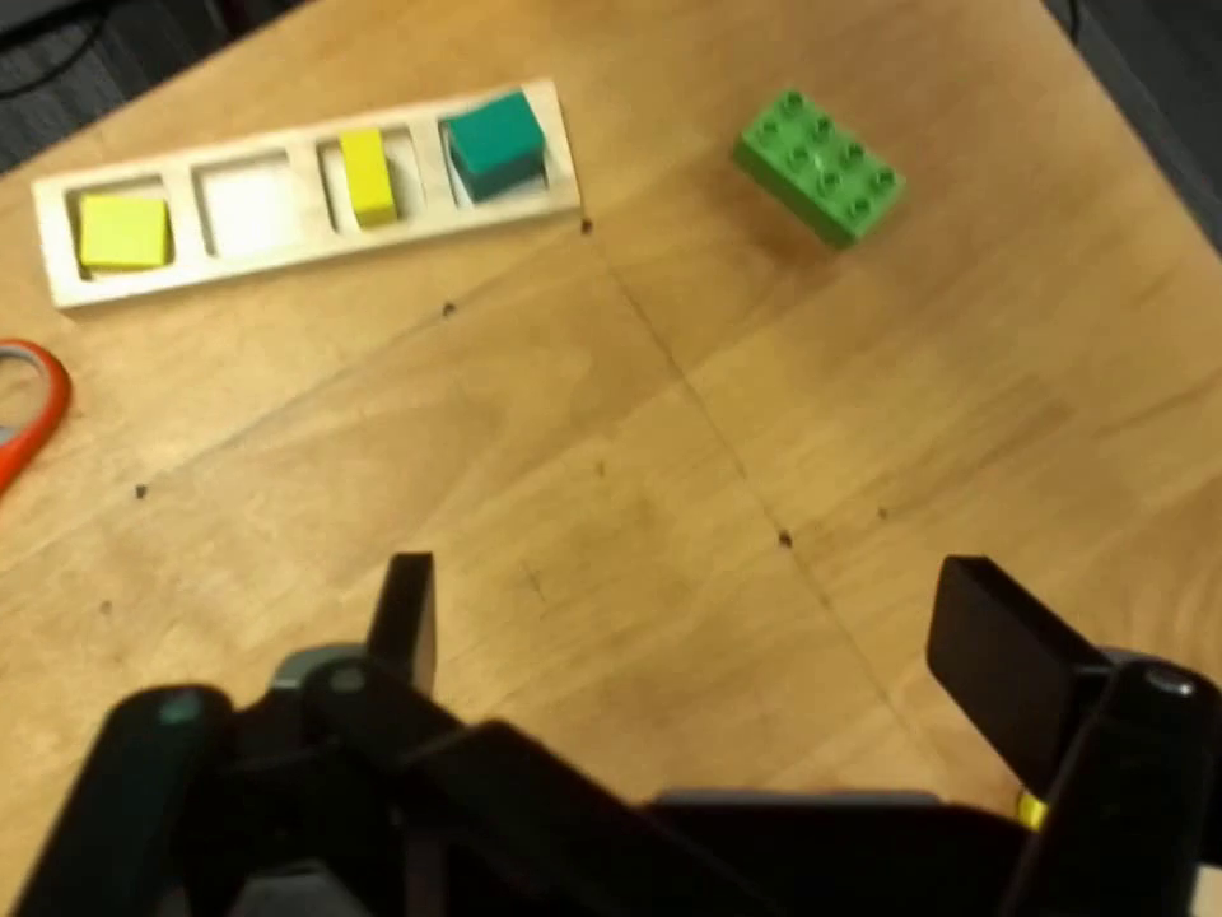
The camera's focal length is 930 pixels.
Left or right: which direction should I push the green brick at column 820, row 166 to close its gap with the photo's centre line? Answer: Left
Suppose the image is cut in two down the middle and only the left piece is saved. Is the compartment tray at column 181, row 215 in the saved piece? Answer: Yes
